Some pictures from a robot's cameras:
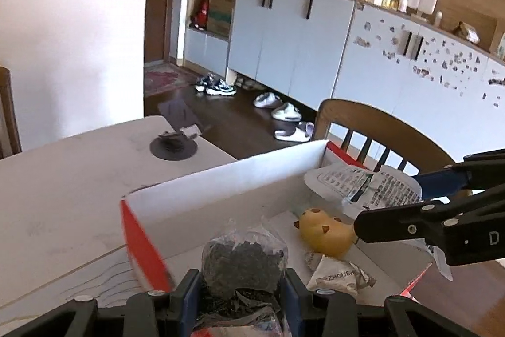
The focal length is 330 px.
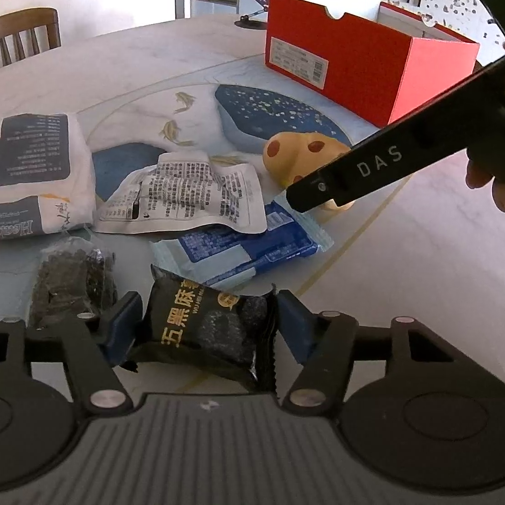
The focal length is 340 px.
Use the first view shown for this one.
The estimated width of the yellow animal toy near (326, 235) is 1.9 inches.
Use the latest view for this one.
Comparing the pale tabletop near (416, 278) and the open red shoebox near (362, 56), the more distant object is the open red shoebox.
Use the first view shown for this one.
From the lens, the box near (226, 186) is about 14.4 inches away.
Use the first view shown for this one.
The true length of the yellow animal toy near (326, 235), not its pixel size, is 2.9 inches.
